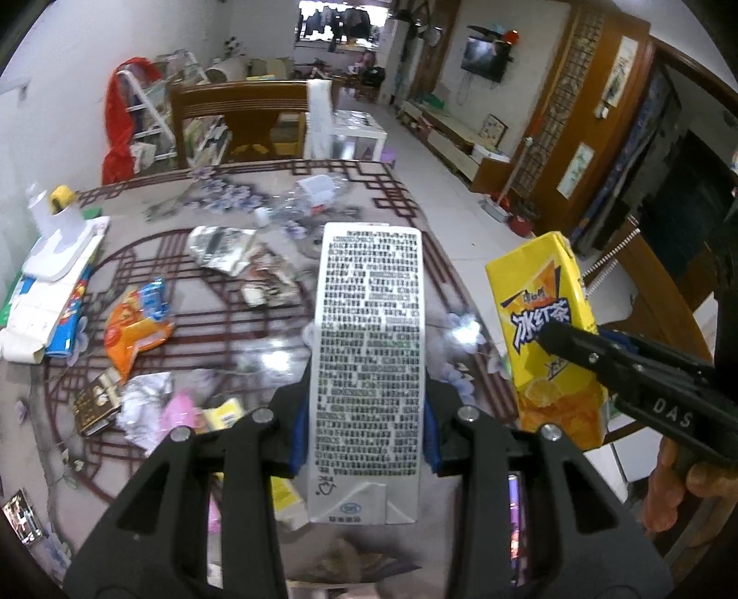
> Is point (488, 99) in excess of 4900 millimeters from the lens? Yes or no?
no
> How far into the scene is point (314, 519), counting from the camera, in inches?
2.8 inches
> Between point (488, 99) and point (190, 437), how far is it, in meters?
3.373 meters
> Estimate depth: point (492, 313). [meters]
1.458 meters
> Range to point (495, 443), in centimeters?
6.3 centimeters
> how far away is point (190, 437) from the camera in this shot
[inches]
2.4 inches
